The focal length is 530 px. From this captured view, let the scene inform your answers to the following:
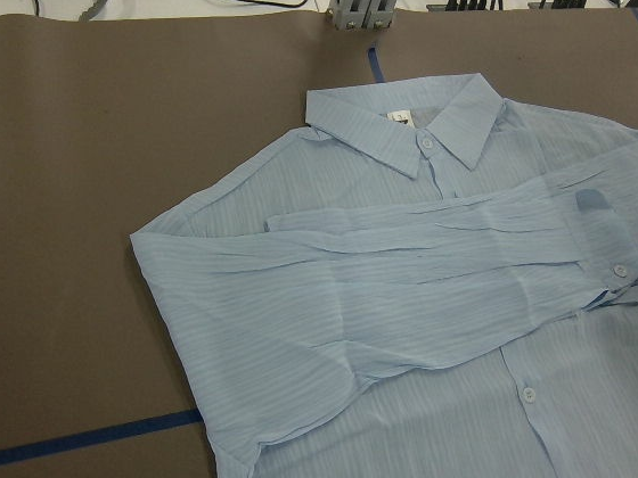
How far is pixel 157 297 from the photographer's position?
0.413 meters

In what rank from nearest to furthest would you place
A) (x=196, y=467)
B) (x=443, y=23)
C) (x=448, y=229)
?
(x=196, y=467)
(x=448, y=229)
(x=443, y=23)

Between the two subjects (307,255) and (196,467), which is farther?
(307,255)

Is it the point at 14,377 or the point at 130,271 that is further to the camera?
the point at 130,271

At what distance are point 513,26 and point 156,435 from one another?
1.970 ft

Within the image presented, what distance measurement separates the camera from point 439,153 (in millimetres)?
537

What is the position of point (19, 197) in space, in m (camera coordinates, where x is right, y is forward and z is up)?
(-0.246, 0.435, 0.034)

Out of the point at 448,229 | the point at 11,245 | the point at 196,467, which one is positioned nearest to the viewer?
the point at 196,467

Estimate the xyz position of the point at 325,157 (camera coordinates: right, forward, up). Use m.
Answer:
(0.006, 0.510, 0.078)

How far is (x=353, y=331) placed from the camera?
43.1cm

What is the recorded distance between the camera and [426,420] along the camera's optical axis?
1.344ft

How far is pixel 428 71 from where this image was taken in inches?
23.20

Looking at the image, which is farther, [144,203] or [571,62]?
[571,62]

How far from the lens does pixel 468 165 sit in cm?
53.8

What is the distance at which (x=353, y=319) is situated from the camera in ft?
1.430

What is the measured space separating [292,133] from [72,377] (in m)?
0.286

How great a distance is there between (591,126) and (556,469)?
0.376 metres

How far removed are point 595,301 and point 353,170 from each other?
25.5 cm

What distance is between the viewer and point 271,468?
37.3 centimetres

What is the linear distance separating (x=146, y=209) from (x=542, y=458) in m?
0.381

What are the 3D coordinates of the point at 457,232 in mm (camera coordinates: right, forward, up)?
(129, 497, 6)

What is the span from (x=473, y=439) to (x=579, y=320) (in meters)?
0.156

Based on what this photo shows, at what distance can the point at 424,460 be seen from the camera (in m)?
0.397
